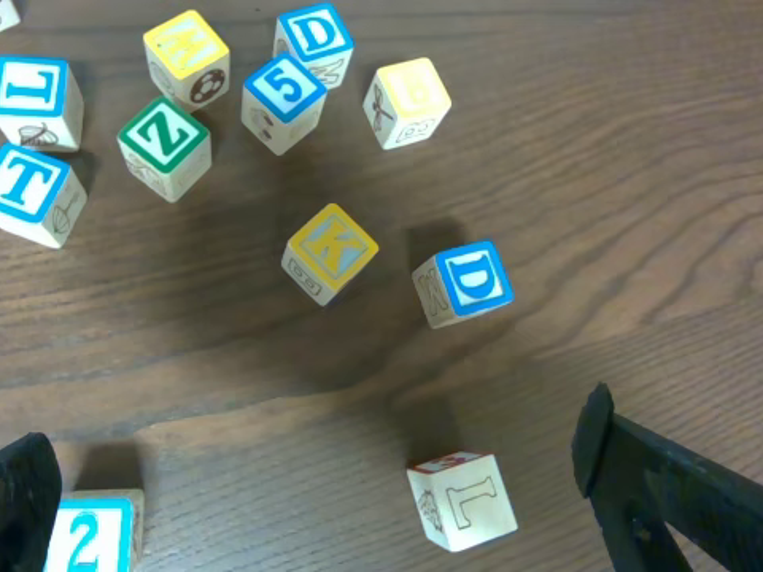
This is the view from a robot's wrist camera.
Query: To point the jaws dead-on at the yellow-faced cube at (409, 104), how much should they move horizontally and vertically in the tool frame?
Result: right by 0.049 m, up by 0.047 m
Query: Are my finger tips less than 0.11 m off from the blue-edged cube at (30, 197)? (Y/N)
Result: N
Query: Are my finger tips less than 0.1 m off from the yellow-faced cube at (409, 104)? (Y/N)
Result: N
